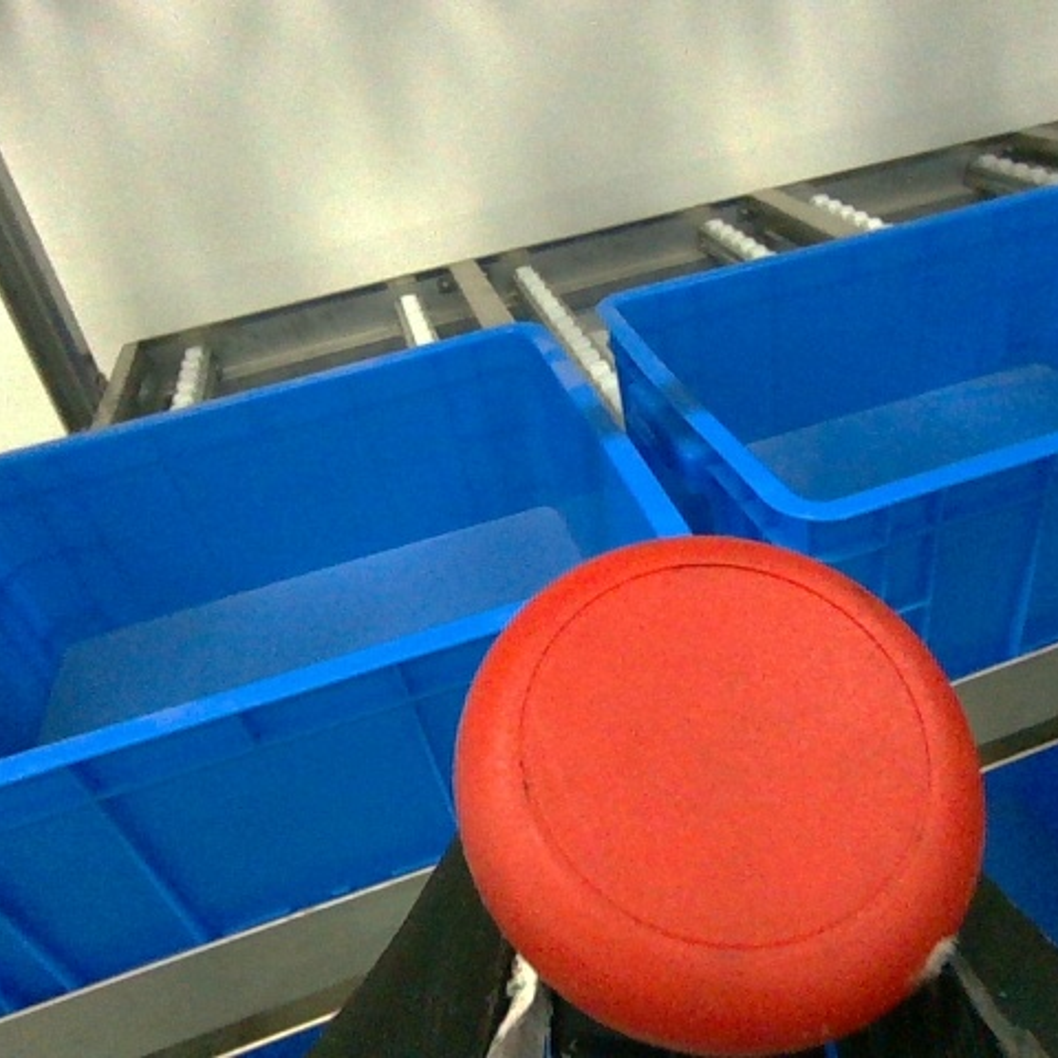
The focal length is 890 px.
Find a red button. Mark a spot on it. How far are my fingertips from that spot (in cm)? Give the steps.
Where the fingertips would meet: pixel (668, 747), depth ≈ 10.0 cm
Red button: pixel (721, 805), depth ≈ 6.1 cm
Forward = object depth - fingertip depth = 6.1 - 10.0 = -3.9 cm
Right of the fingertips ≈ 0.0 cm
Down from the fingertips ≈ -0.5 cm
Straight-line distance = sqrt(forward^2 + right^2 + down^2) = sqrt((-3.9)^2 + 0.0^2 + (-0.5)^2) = 3.9 cm
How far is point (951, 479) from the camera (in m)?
0.408
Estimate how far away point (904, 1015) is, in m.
0.068
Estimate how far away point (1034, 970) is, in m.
0.065
